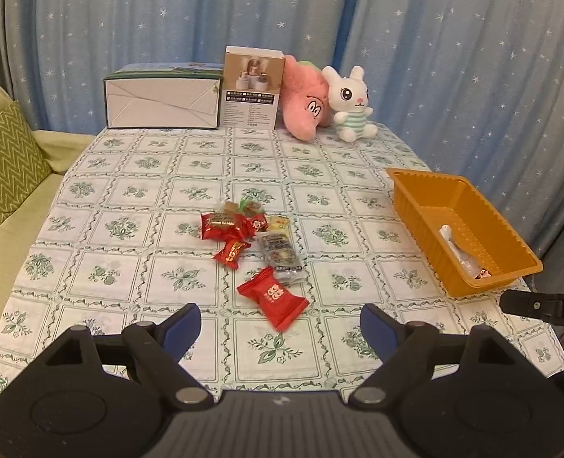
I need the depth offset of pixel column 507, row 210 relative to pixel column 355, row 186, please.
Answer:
49.8 centimetres
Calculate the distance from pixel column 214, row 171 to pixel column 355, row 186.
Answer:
26.3 centimetres
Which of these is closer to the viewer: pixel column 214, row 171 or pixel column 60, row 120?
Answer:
pixel column 214, row 171
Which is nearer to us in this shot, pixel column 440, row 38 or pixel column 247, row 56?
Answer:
pixel column 247, row 56
